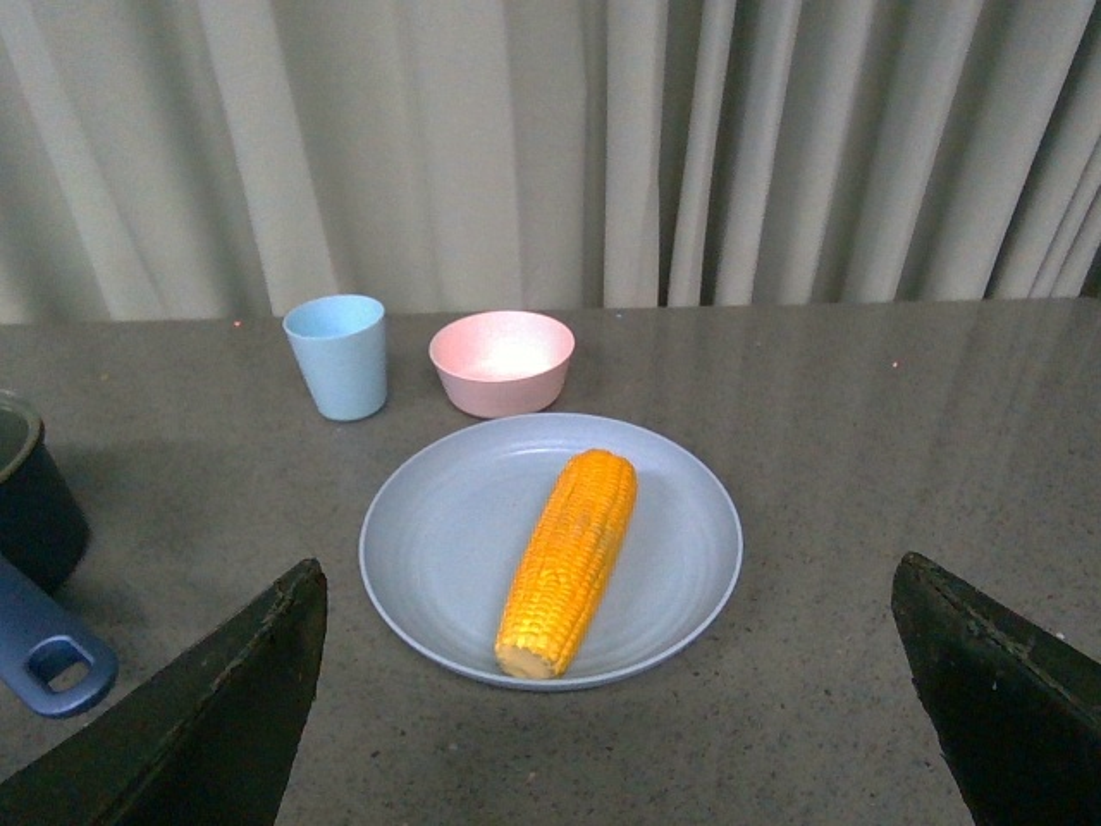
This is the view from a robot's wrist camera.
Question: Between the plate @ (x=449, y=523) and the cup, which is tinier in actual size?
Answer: cup

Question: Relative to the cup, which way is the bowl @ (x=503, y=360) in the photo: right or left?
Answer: right

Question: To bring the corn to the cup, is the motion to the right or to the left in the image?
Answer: left

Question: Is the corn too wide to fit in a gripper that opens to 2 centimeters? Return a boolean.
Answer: True

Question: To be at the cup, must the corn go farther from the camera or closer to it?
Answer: farther

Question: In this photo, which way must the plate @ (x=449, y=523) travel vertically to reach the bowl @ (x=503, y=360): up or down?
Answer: up

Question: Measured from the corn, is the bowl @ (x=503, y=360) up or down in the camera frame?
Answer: up

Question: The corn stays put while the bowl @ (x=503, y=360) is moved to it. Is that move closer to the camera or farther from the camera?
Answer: closer

